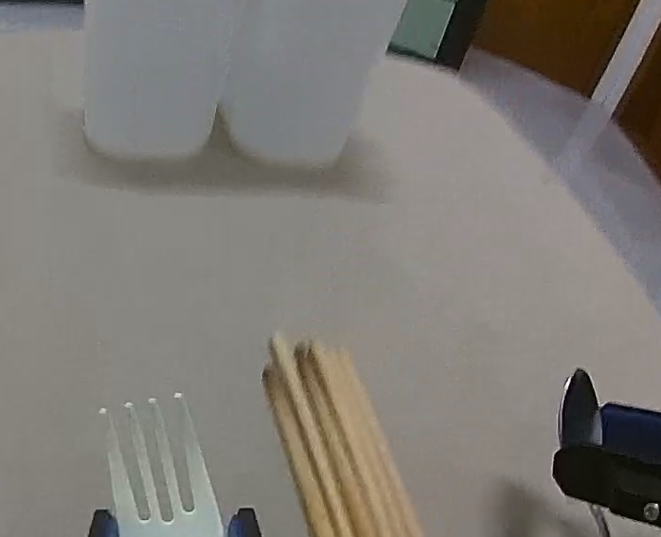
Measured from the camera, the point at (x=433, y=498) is 18.5 centimeters away.
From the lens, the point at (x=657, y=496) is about 14.0 centimeters away.
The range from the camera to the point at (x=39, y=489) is 14.0 centimeters.
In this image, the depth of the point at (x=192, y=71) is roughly 24.9 centimeters.
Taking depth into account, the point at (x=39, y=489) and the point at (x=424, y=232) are 21.2 centimeters apart.
